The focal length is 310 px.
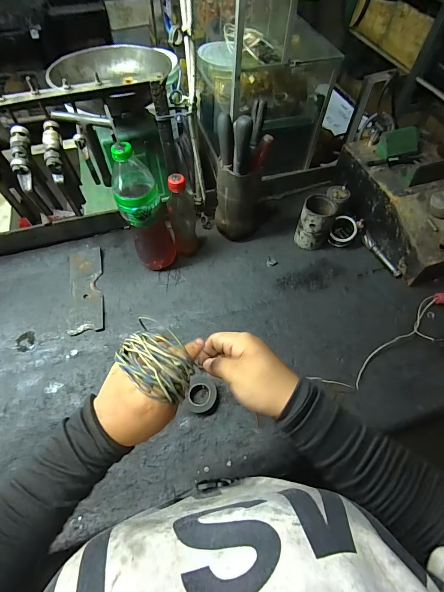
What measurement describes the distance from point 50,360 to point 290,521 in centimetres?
52.4

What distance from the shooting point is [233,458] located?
0.497 meters

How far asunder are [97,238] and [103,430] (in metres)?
0.550

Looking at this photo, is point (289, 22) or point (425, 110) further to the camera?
point (425, 110)

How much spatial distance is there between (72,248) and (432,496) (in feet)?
2.478

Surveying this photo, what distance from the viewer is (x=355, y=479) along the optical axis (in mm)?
270

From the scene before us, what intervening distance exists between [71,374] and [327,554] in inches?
20.02

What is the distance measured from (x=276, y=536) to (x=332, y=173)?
0.781 meters

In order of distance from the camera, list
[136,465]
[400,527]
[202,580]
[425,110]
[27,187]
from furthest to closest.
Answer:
1. [425,110]
2. [136,465]
3. [27,187]
4. [400,527]
5. [202,580]

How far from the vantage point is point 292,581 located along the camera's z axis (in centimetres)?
18.1

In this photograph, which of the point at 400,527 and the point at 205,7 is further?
the point at 205,7

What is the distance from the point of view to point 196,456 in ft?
1.650

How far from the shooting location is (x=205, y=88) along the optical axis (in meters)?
0.945

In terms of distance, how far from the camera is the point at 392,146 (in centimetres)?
66.7

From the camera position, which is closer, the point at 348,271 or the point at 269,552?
the point at 269,552

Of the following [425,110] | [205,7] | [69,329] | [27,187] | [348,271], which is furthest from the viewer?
[425,110]

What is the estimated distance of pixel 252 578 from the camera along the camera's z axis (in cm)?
19.1

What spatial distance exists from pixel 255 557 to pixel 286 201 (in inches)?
29.48

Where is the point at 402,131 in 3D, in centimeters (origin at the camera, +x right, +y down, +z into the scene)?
(38.5, -35.2, 65.2)

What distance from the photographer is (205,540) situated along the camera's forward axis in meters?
0.218

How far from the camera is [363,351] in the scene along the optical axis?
578mm

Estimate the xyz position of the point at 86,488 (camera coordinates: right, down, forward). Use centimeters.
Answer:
(-12.9, 18.3, 29.1)

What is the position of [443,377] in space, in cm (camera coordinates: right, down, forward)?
(40.7, 14.9, 56.2)
